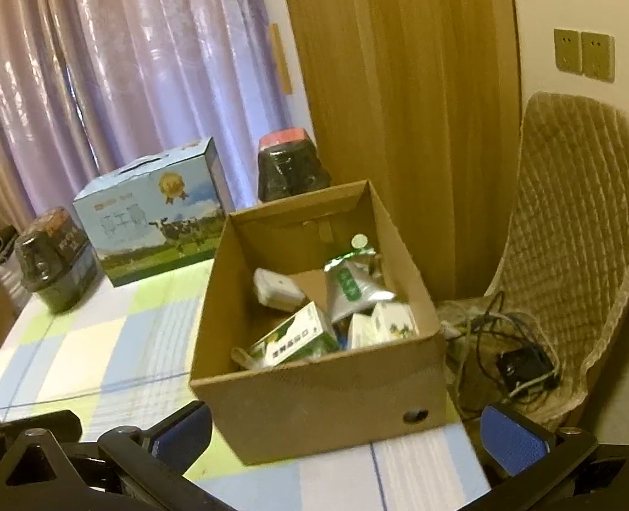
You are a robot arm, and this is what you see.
The estimated distance from the dark lidded container at (51, 261) to the silver-green pouch at (350, 284) is 0.587 meters.
Between the silver-green pouch at (350, 284) and the open cardboard box at (325, 398), the one that lies farther from the camera is the silver-green pouch.
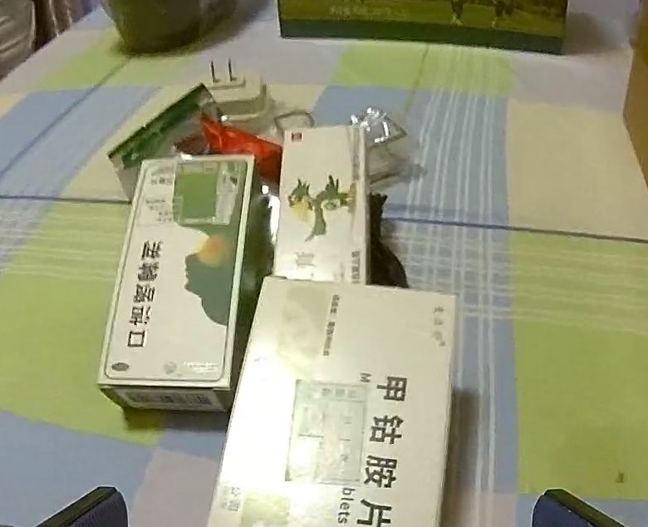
The estimated distance from the green-and-white box at (183, 286) to point (223, 228) is 0.031 meters.
Between the green-and-white box at (183, 286) and point (319, 399), the one that lies farther from the camera is the green-and-white box at (183, 286).
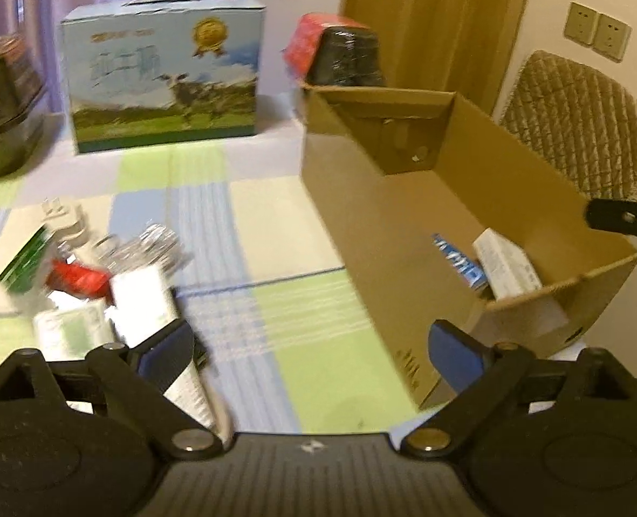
The estimated distance from the bench at (265, 315) to the small white-and-green box at (70, 331) is 0.170 meters.
Between the white plug at (63, 219) and the green carton at (22, 255), the one that lies farther from the camera is the white plug.
